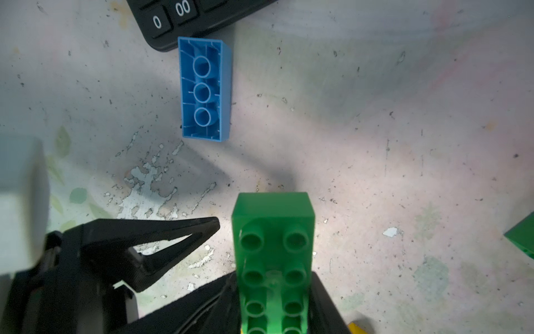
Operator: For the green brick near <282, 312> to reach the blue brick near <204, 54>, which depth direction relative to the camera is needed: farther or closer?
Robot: farther
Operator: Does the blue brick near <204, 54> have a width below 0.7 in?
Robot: no
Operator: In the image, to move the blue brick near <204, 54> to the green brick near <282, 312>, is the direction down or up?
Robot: down
